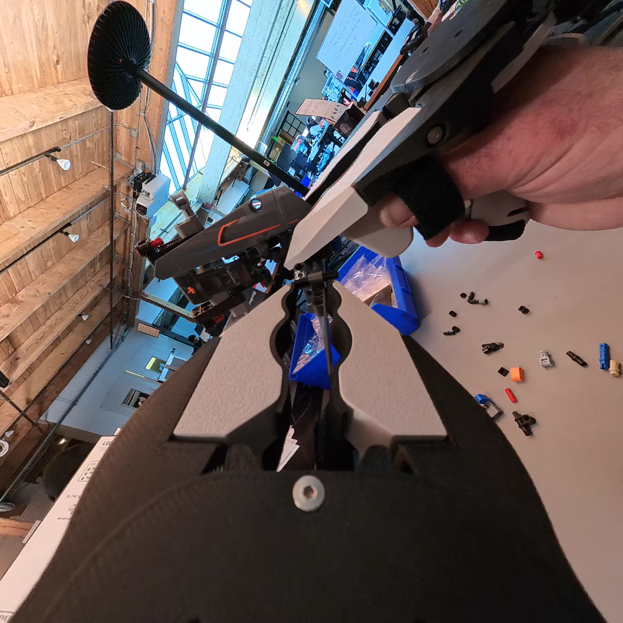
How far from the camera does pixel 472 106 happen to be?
10.0cm

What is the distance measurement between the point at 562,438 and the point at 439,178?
0.260 metres

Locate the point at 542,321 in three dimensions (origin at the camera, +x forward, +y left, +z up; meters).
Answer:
(0.287, -0.254, -0.011)

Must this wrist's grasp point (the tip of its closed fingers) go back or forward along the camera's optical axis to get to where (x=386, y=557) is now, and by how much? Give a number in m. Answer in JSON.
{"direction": "back", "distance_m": 0.110}

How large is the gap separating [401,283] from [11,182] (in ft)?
14.089

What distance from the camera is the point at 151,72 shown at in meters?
3.318

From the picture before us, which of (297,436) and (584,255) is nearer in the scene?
(584,255)

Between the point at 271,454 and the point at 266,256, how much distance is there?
299 millimetres

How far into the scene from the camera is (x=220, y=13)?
169.39 inches

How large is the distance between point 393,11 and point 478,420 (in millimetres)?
5982

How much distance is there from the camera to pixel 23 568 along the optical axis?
0.322 meters

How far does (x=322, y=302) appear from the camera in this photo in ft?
0.455

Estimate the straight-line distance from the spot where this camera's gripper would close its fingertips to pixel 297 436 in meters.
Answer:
0.467

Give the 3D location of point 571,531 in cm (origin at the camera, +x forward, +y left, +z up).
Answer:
(20.0, -20.0, -16.9)

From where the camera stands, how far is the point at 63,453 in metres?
1.450

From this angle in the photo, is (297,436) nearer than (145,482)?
No

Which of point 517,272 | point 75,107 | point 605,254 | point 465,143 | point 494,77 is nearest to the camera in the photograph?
point 494,77

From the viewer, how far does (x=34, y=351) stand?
4.360 meters

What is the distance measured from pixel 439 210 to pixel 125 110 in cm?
517.8

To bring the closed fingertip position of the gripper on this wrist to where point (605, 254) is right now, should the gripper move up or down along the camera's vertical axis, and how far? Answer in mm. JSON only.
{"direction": "up", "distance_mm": 43}

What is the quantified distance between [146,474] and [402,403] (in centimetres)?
6.2

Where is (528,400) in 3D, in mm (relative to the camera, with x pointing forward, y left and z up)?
(264, -219, -90)

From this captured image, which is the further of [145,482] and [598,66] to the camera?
[598,66]

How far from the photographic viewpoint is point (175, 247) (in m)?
0.159

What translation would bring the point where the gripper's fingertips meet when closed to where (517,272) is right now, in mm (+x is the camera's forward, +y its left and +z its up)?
(187, -267, 36)

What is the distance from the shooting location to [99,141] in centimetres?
366.8

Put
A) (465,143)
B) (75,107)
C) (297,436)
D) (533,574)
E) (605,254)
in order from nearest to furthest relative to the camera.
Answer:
(533,574) → (465,143) → (605,254) → (297,436) → (75,107)
